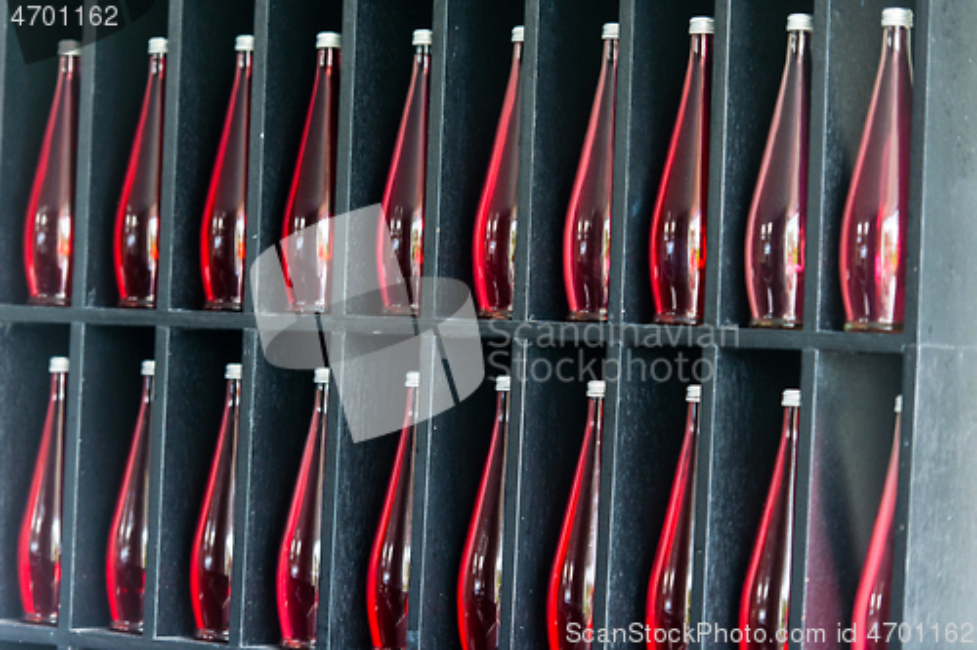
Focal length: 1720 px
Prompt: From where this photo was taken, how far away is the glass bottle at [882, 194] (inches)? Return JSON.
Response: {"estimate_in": 65.0}

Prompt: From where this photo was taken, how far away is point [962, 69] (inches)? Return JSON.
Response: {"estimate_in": 65.9}

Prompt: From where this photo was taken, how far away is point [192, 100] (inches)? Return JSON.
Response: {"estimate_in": 76.1}

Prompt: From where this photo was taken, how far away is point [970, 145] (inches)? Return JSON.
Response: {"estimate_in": 66.4}

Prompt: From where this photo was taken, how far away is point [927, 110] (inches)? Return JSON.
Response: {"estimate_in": 63.0}

